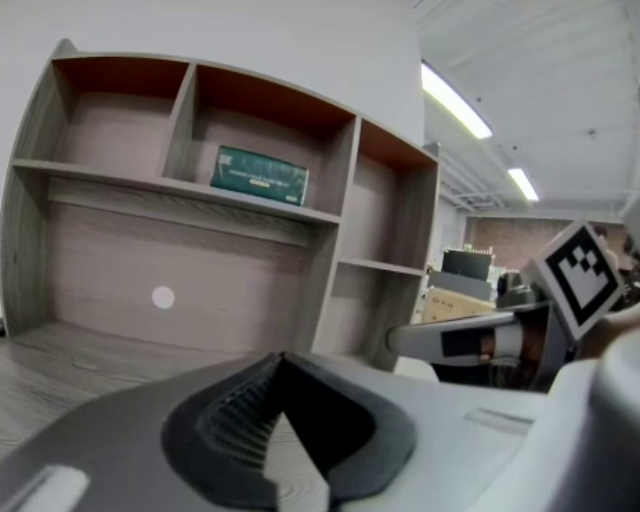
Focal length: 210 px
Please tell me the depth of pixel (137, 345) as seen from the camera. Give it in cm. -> 31.3cm
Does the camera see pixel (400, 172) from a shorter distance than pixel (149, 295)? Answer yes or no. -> No
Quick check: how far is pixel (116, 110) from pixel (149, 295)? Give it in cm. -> 41.9cm
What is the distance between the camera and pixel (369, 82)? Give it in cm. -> 51.8cm
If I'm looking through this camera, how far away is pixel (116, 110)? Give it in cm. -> 25.0cm
